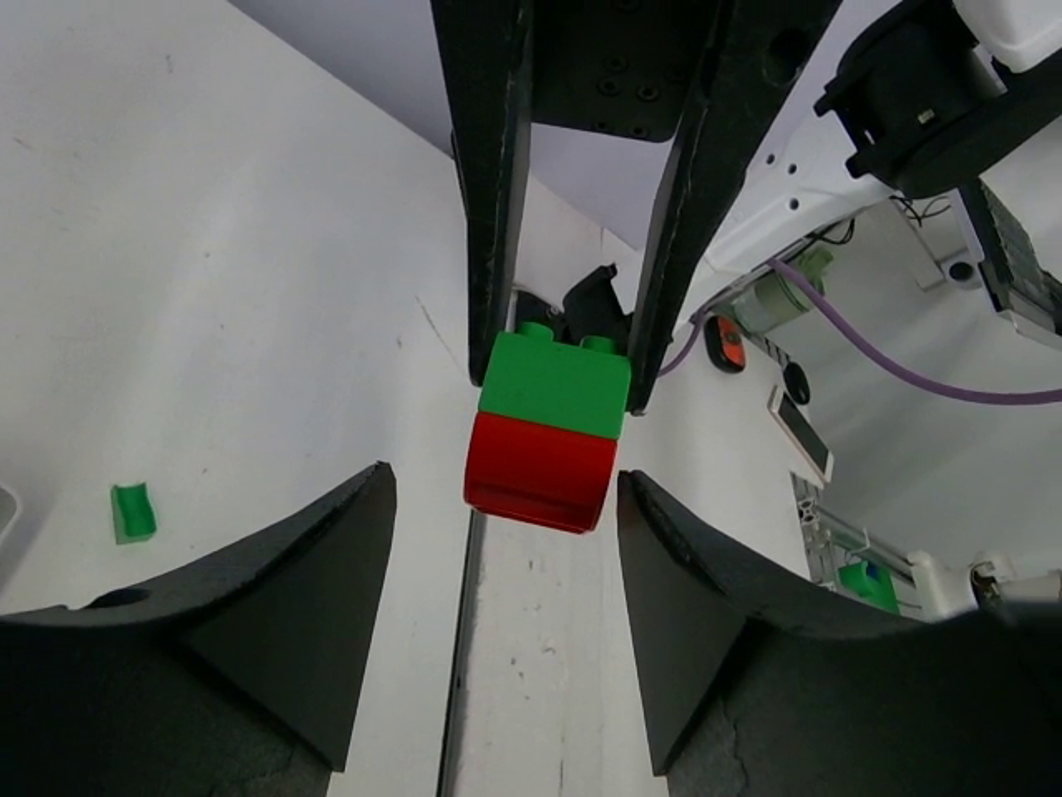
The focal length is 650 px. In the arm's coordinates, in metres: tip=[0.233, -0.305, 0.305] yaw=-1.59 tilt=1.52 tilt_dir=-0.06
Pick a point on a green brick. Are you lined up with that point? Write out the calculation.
Green brick: pixel (540, 381)
Spot straight below the gripper: (502, 479)
Gap right in the image ~ -0.005 m (as if seen from straight overhead; perspective puts the point's pixel right of the landing spot)
Gap up in the image ~ 0.014 m
Image right, in the arm's axes = (cos(yaw), sin(yaw)) = (cos(-1.59), sin(-1.59)) = (-0.019, -1.000)
Image up, in the arm's axes = (-sin(yaw), cos(yaw)) = (1.000, -0.019)
Move = gap right * image right + gap up * image up = -0.005 * (-0.019, -1.000) + 0.014 * (1.000, -0.019) = (0.014, 0.005) m
Goal = tip + move = (0.233, -0.305) + (0.014, 0.005) = (0.247, -0.300) m
Distance to move = sqrt(0.014**2 + 0.005**2) = 0.015 m
Lined up (within 0.02 m)? 0.015 < 0.02, so yes
